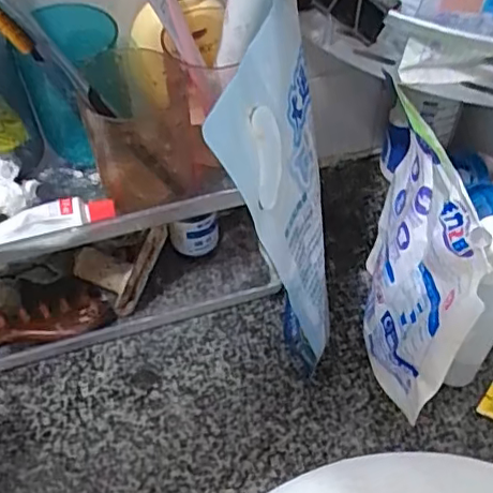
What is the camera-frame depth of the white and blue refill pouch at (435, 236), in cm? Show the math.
Edge pixels: (433, 131), (406, 418)
Actual size parallel to the image plane ≈ 21.5 cm
Size in the image = √((433 - 406)² + (418 - 131)²) = 288 px
Focal length ≈ 630 px
Depth = focal length · actual size / size in the image = 630 · 21.5 / 288 = 47.0 cm
